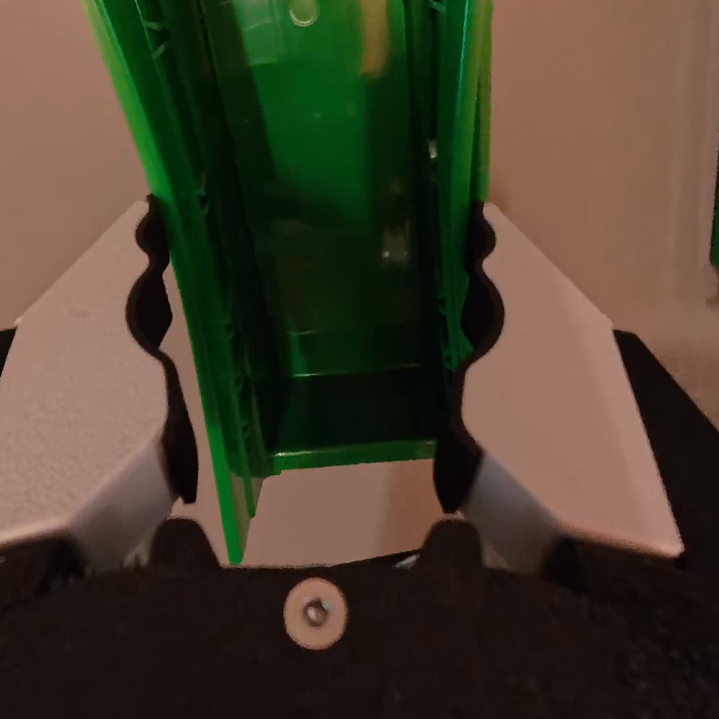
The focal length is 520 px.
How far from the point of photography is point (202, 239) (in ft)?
0.473

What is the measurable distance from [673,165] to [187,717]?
31.6 centimetres

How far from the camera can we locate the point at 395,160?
18.5 centimetres

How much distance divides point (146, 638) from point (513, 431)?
0.050 metres

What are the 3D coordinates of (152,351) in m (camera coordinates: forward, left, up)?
(0.085, 0.034, 0.003)

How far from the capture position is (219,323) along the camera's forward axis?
0.160 m

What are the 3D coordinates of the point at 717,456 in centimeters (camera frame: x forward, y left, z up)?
(7.7, -4.7, -1.1)

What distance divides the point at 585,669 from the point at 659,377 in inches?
1.91

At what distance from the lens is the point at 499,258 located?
109 millimetres

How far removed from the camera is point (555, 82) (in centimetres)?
23.9

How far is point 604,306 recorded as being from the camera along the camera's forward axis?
327 mm

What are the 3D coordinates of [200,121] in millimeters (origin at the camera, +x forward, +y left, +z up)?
(146, 50, 75)

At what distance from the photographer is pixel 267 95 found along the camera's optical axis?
0.169 m

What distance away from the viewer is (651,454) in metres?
0.077

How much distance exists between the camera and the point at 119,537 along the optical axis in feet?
0.228
